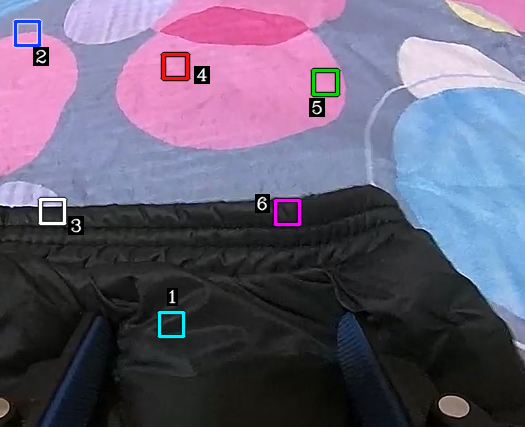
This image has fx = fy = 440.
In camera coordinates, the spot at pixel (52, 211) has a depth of 5 in.
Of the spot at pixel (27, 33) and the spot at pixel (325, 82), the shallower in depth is the spot at pixel (325, 82).
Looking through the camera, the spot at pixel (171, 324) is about 5 in away.
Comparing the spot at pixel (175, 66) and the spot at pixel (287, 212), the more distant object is the spot at pixel (175, 66).
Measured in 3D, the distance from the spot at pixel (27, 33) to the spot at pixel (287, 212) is 10 in.
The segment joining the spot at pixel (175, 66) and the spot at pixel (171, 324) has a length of 6 in.
